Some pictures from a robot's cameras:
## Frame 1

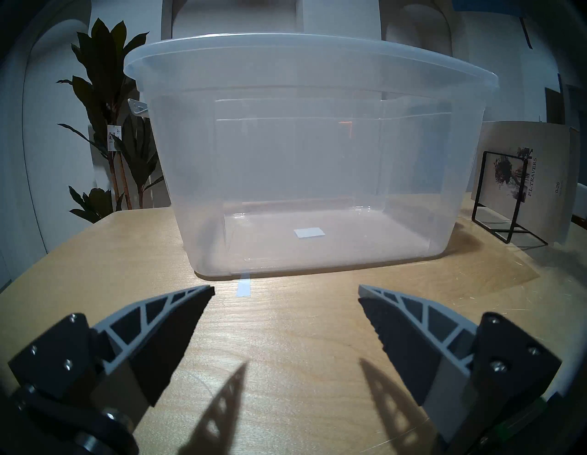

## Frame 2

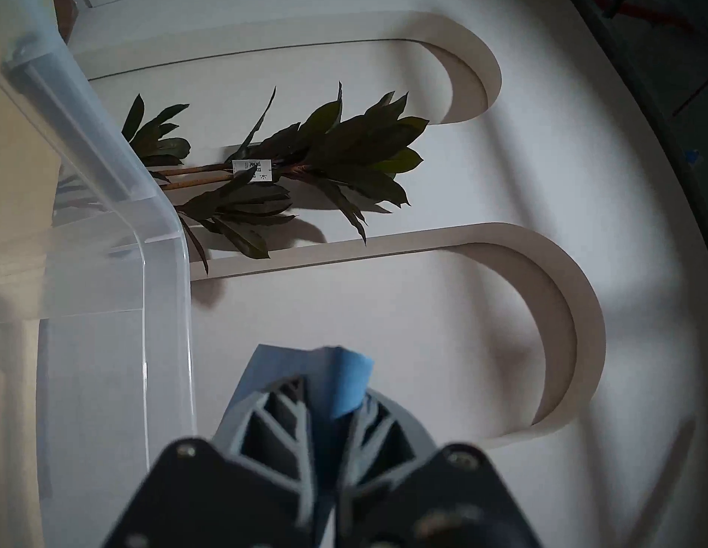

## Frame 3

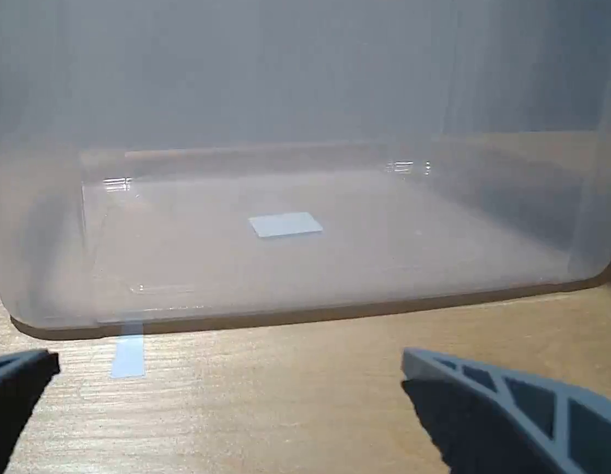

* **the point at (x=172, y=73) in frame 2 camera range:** 175.8 cm.
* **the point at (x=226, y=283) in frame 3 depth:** 25.2 cm.
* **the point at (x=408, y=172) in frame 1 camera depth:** 22.6 cm.
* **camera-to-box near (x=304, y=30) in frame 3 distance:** 20.2 cm.
